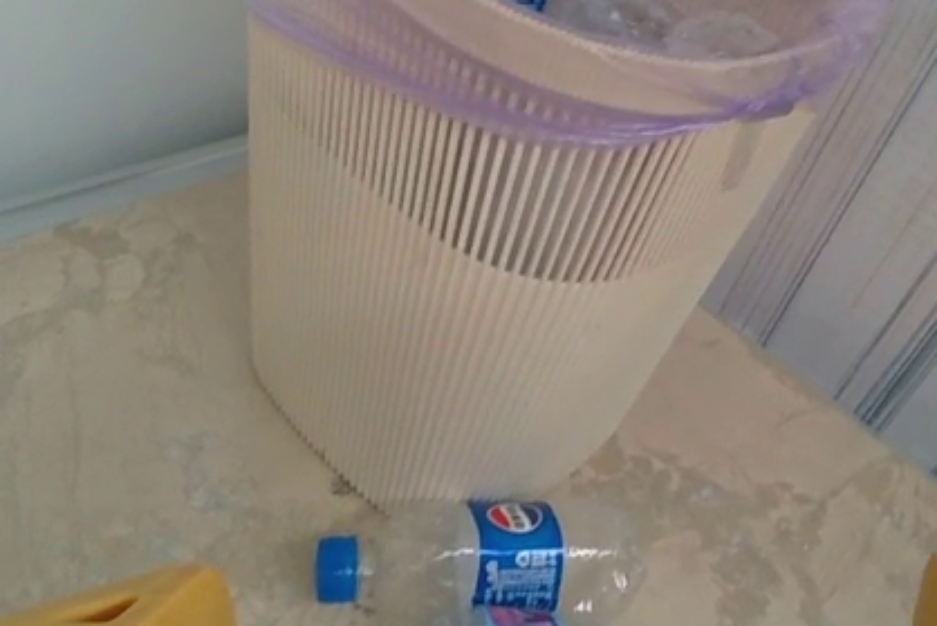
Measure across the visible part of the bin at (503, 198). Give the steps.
Actual span: about 24.6 cm
Edge pixels: (252, 151), (798, 137)
Span in pixels = sqrt((798 - 252)^2 + (151 - 137)^2) = 546 px
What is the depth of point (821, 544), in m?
0.542
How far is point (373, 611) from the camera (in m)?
0.428
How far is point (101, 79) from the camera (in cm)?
63.1
